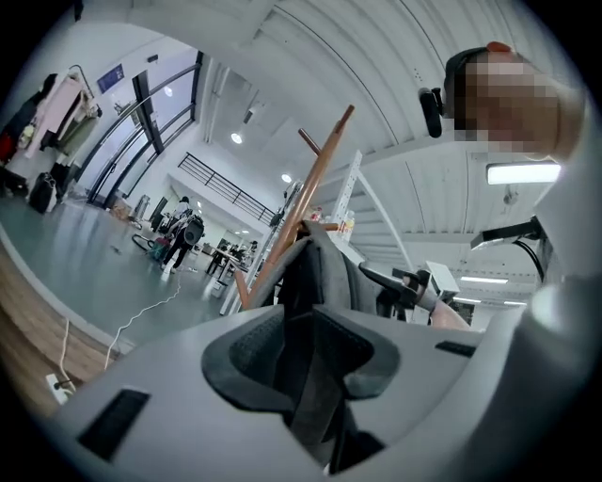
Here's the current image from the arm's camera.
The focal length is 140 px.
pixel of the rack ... [309, 187]
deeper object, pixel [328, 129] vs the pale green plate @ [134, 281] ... Not visible.
